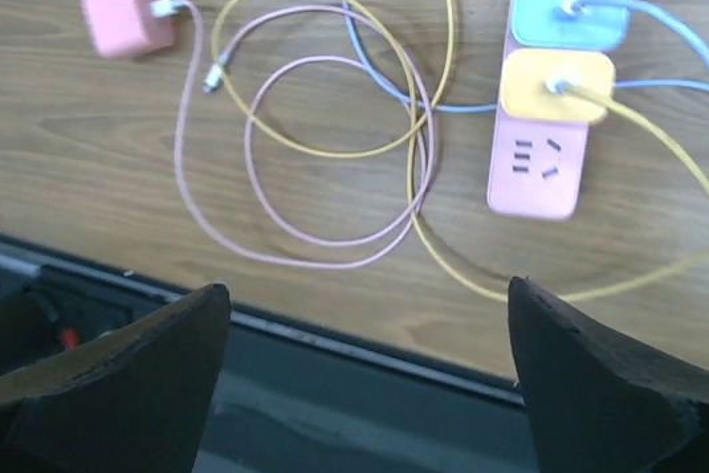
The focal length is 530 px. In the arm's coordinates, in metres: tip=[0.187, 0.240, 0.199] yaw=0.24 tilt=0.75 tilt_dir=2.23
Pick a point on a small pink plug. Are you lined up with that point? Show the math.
Small pink plug: at (125, 31)
Going straight down, the gripper lands at: (484, 205)
Offset right in the picture ~ -0.216 m
Offset up in the picture ~ 0.106 m
Picture right, in the arm's axes = (cos(yaw), sin(yaw)) = (cos(0.24), sin(0.24)) = (0.971, 0.238)
Picture up, in the arm's axes = (-sin(yaw), cos(yaw)) = (-0.238, 0.971)
Move = offset right * picture right + offset up * picture up = -0.216 * (0.971, 0.238) + 0.106 * (-0.238, 0.971) = (-0.235, 0.052) m
New position = tip + move = (0.187, 0.240) + (-0.235, 0.052) = (-0.048, 0.292) m
Length of the move = sqrt((-0.235)**2 + 0.052**2) = 0.241 m
Lined up (within 0.02 m)? 0.241 >= 0.02, so no
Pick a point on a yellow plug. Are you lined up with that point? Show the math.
Yellow plug: at (532, 70)
Going straight down, the gripper lands at: (484, 205)
Offset right in the picture ~ 0.033 m
Offset up in the picture ~ 0.067 m
Picture right, in the arm's axes = (cos(yaw), sin(yaw)) = (cos(0.24), sin(0.24)) = (0.971, 0.238)
Picture up, in the arm's axes = (-sin(yaw), cos(yaw)) = (-0.238, 0.971)
Move = offset right * picture right + offset up * picture up = 0.033 * (0.971, 0.238) + 0.067 * (-0.238, 0.971) = (0.016, 0.073) m
New position = tip + move = (0.187, 0.240) + (0.016, 0.073) = (0.203, 0.313) m
Length of the move = sqrt(0.016**2 + 0.073**2) = 0.075 m
Lined up (within 0.02 m)? 0.075 >= 0.02, so no
